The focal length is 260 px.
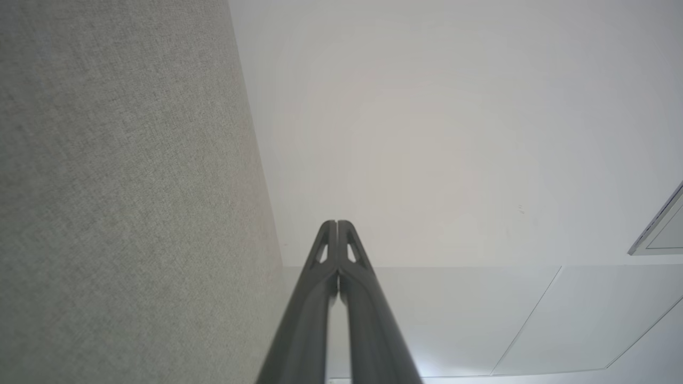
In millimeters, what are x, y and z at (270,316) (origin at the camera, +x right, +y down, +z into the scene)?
(-116, 217, 432)

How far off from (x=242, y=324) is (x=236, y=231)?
0.113m

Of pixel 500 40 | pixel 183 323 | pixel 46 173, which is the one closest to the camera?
pixel 46 173

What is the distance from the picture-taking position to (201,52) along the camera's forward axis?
24.9 centimetres

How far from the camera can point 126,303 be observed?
158 millimetres

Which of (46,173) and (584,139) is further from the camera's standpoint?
(584,139)

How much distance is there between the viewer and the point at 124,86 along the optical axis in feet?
0.517

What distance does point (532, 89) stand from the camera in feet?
1.304

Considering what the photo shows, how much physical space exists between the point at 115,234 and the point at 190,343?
0.122 m

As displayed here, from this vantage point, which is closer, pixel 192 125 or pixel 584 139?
pixel 192 125

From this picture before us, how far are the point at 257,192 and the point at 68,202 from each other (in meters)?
0.265

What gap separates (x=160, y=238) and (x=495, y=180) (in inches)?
20.81

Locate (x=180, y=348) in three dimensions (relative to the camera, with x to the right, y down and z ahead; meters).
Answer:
(-0.127, 0.130, 0.203)

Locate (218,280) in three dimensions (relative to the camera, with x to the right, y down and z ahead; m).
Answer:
(-0.123, 0.097, 0.263)

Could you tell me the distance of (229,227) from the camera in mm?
291

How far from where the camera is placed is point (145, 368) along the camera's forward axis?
0.560 ft

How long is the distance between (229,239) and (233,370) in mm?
147

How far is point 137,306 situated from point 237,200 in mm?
160

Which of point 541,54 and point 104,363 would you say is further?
point 541,54

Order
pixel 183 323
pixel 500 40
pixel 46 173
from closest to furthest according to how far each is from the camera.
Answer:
1. pixel 46 173
2. pixel 183 323
3. pixel 500 40

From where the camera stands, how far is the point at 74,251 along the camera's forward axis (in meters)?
0.128

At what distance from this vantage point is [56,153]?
11.9 centimetres

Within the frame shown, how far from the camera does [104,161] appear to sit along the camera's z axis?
0.145 m
